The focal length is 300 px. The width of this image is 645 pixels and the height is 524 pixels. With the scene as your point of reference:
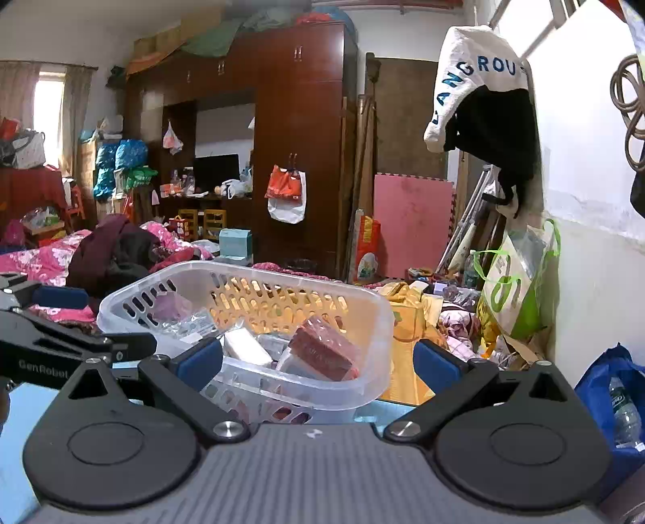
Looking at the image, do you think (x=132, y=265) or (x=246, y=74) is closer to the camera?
(x=132, y=265)

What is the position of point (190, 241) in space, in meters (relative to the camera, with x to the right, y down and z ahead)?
(-1.219, -0.274, 2.677)

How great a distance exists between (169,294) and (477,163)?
2.667m

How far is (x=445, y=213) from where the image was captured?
2.497 m

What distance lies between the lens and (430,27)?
6.716 feet

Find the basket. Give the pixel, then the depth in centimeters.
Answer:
(379, 323), 28.6 centimeters

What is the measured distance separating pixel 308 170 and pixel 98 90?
304.8 centimetres

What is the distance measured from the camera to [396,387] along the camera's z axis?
710 mm

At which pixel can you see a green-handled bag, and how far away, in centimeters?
(520, 282), 70.9 centimeters

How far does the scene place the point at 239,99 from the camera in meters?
2.541

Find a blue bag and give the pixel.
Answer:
(596, 388)

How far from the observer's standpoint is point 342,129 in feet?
7.147

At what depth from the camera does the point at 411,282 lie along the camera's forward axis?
1589mm

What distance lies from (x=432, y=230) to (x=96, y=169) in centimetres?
360.7

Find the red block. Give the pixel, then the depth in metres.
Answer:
(323, 353), 0.242 metres

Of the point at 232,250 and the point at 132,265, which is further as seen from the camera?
the point at 232,250

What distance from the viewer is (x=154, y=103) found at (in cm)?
256.8

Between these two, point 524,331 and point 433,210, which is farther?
point 433,210

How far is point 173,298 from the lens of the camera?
32.7cm

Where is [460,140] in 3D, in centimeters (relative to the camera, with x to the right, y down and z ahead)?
(53.4, -49.1, 97.1)

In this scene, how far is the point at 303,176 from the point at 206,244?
1038 millimetres
